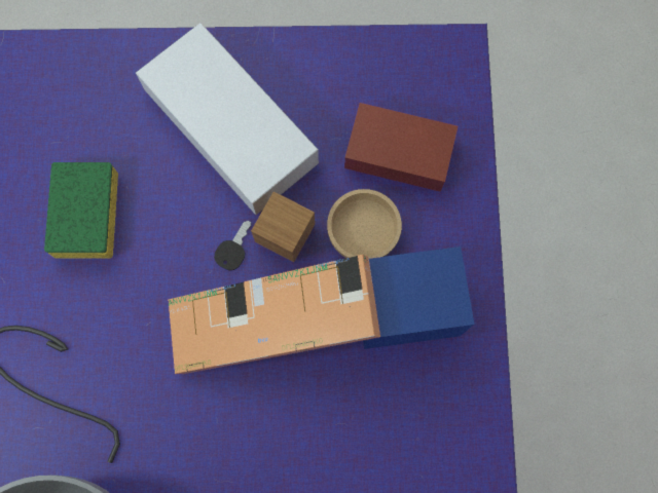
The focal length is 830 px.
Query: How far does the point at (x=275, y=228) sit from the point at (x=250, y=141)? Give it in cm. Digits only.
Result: 8.7
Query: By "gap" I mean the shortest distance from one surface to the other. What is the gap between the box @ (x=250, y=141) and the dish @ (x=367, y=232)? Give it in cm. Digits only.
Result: 4.4
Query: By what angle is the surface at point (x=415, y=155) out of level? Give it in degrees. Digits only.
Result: 0
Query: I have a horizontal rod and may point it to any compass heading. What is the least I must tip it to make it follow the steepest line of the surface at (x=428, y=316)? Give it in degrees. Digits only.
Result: 0
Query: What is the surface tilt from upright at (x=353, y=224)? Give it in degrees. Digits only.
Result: 90
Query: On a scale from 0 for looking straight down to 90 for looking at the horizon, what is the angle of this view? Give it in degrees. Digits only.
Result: 13
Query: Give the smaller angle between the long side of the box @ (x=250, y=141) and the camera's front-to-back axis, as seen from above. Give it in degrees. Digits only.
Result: 41
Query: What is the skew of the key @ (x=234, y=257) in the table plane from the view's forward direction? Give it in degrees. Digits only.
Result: 29
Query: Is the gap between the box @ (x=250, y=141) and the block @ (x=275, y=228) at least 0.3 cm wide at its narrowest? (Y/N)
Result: Y
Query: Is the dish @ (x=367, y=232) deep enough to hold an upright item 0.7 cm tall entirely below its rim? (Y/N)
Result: Y
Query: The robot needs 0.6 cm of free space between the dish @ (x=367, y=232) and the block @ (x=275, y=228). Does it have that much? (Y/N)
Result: Y
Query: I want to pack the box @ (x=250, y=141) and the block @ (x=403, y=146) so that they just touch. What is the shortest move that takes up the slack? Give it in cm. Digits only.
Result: 2.5
